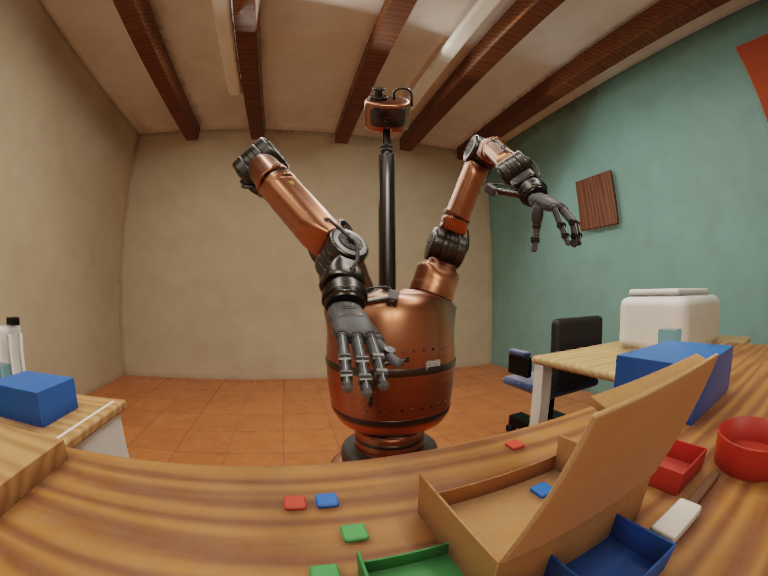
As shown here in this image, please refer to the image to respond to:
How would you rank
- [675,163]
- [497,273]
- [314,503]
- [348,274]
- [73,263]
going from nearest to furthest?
[314,503]
[348,274]
[675,163]
[73,263]
[497,273]

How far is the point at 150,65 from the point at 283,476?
3265mm

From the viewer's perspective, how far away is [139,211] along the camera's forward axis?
334.2 centimetres

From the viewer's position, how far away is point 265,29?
2022 mm

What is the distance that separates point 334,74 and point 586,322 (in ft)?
10.203

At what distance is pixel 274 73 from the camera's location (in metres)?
2.674

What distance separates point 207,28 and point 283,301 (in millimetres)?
3103

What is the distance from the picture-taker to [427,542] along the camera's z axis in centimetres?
26.9

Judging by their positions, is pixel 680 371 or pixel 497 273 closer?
pixel 680 371

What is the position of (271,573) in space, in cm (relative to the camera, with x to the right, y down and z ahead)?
(-10.4, 26.5, 21.0)

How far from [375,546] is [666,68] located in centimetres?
365.8

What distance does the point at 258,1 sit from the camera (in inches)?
62.99

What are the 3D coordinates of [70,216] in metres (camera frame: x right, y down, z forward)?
(-3.021, -0.689, 2.082)

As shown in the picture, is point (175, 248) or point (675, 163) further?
point (175, 248)

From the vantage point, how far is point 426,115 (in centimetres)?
334.1

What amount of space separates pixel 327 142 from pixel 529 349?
12.470ft

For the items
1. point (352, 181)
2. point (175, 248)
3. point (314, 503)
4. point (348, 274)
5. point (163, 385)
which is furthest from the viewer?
point (352, 181)

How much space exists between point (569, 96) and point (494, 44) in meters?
1.468

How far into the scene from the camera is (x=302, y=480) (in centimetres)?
39.5

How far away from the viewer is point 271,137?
12.662ft

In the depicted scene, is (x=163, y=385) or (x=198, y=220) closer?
(x=163, y=385)

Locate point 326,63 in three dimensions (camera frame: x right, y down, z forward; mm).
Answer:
(-551, -2149, 2604)

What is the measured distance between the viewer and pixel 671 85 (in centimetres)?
168.5
